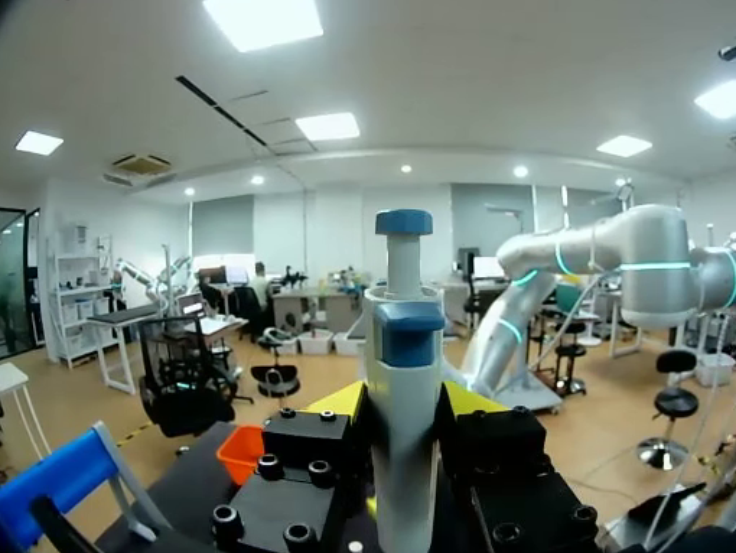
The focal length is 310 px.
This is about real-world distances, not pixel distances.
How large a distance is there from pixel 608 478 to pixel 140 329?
107.95 inches

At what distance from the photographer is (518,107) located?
239.0cm

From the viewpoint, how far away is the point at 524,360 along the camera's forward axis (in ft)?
7.411

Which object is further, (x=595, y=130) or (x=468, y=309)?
(x=468, y=309)

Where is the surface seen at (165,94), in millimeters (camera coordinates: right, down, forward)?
(-1724, -1453, 1776)

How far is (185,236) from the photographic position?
227.33 inches

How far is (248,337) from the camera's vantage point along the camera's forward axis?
4679mm

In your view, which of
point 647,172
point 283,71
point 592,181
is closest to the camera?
point 283,71

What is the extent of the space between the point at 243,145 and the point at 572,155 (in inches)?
176.38

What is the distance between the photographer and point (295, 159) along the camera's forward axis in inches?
148.65

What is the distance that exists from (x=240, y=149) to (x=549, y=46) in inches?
137.73

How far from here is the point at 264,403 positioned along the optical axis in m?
2.468

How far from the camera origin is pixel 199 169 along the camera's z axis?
12.542 ft

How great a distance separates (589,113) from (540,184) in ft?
9.782

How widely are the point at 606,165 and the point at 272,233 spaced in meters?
5.819

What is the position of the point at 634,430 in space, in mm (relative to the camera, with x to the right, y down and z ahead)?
(1813, 1121, 1321)

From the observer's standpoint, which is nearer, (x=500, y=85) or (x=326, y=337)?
(x=500, y=85)

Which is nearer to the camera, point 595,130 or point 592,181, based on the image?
point 595,130

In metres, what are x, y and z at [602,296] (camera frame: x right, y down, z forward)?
(2.958, 0.281, 3.065)

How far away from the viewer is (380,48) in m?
1.681

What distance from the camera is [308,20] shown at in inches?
50.09

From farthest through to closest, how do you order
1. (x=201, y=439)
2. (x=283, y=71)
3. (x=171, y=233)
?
(x=171, y=233), (x=283, y=71), (x=201, y=439)

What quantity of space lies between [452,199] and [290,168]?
114.32 inches
